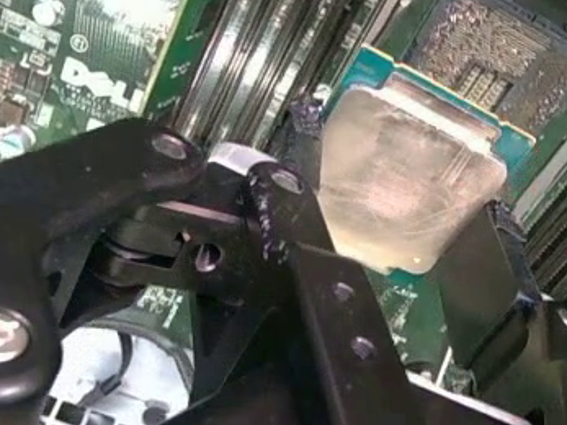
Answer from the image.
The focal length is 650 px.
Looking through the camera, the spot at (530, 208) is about 20.8cm away.
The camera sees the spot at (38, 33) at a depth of 19.6cm.
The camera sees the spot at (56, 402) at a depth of 29.1cm.
